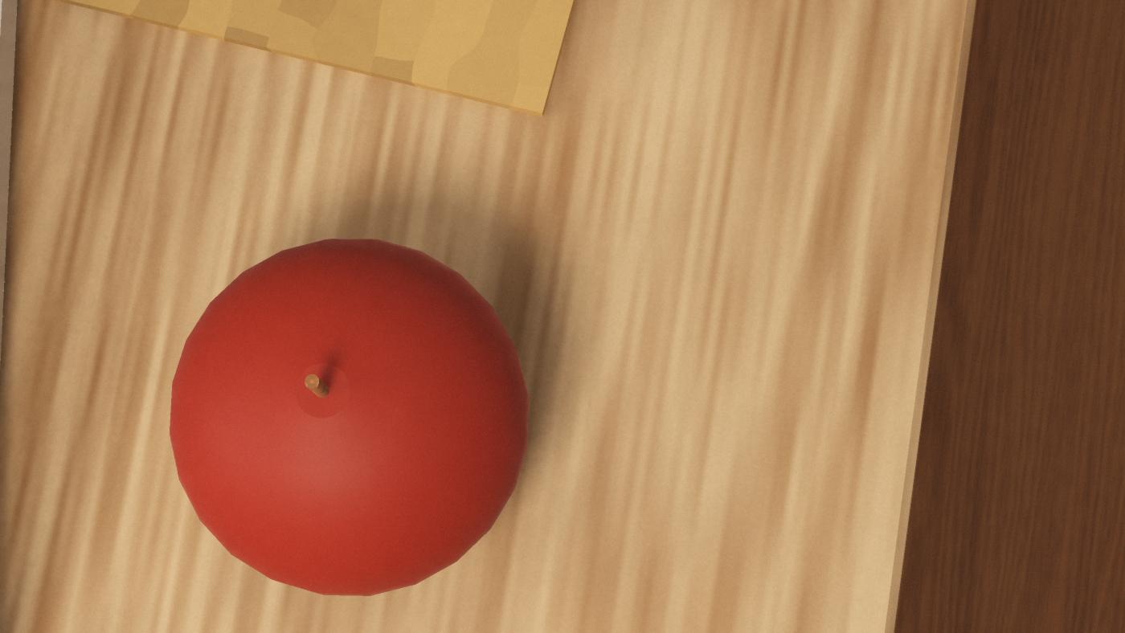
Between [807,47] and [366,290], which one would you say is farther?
[807,47]

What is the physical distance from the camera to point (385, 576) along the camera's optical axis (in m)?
0.377

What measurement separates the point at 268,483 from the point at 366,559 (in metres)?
0.023

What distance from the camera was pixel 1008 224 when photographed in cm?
138.2

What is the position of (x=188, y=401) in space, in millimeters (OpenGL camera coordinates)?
(-67, -15, -375)

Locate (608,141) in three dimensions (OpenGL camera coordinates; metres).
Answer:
(0.010, 0.036, -0.433)

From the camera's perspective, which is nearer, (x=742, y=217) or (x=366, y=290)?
(x=366, y=290)

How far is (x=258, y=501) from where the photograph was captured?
14.42 inches

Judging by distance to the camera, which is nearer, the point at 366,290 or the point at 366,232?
the point at 366,290

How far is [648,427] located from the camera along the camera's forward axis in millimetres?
421

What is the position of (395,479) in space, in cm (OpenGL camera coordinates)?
(-2.9, -2.9, -36.4)

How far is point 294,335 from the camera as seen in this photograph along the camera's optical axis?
1.202 feet

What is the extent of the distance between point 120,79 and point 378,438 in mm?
124

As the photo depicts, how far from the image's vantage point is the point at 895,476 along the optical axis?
416mm

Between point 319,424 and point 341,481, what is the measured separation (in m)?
0.011

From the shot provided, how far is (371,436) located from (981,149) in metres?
1.085

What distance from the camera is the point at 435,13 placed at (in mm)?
438

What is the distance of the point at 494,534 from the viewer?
419mm

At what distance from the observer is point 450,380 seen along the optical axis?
368 millimetres

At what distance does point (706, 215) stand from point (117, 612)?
0.145m

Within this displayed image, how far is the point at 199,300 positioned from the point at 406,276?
0.073m
